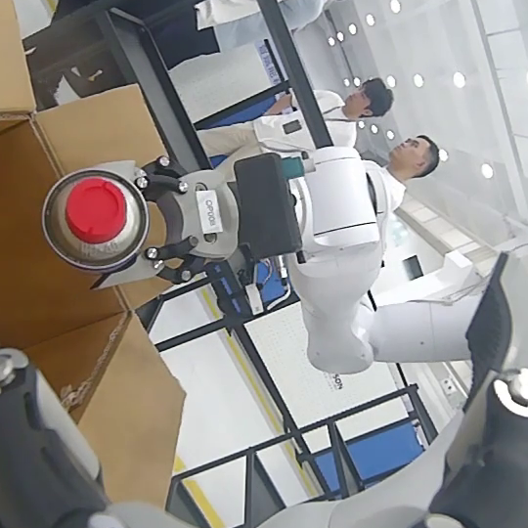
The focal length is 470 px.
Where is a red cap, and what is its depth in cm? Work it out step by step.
Location: (95, 202)
Opposite edges: (96, 177), (96, 243)
Span in the image = 243 - 177 = 66 px
Real span ~ 3.9 cm
Depth = focal length * real span / span in the image = 470 * 3.9 / 66 = 27.8 cm
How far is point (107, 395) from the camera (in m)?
0.374
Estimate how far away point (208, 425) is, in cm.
257.0
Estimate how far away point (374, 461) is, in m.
3.693
